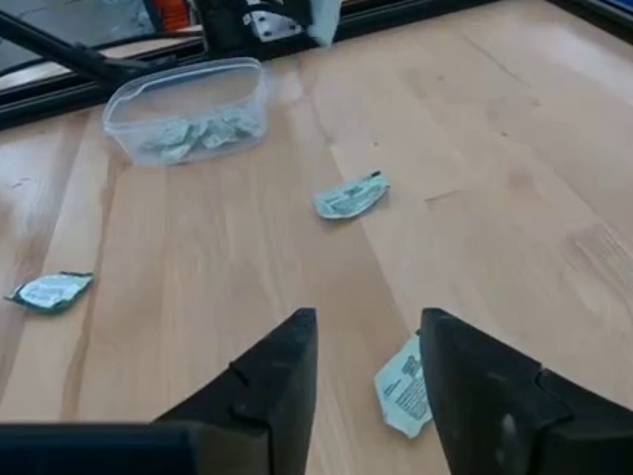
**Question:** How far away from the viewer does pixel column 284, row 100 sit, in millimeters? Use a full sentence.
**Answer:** Pixel column 284, row 100 lies at roughly 483 mm from the camera.

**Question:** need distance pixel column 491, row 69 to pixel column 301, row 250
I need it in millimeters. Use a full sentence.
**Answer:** distance from pixel column 491, row 69 to pixel column 301, row 250 is roughly 278 mm

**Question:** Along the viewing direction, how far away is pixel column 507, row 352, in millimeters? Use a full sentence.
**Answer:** The picture puts pixel column 507, row 352 at a depth of 80 mm.

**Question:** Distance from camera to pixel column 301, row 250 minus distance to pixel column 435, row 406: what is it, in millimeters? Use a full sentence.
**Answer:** The depth of pixel column 301, row 250 exceeds that of pixel column 435, row 406 by 228 mm.

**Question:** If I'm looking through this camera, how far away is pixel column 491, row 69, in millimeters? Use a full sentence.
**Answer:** Pixel column 491, row 69 sits 455 mm from the camera.

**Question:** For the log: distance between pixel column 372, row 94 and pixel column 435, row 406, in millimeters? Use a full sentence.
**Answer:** The 3D distance between pixel column 372, row 94 and pixel column 435, row 406 comes to 405 mm.

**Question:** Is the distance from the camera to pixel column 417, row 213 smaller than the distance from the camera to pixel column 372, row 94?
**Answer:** Yes

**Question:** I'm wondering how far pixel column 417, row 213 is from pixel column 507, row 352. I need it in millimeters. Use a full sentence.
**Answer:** The actual distance between pixel column 507, row 352 and pixel column 417, row 213 is close to 253 mm.

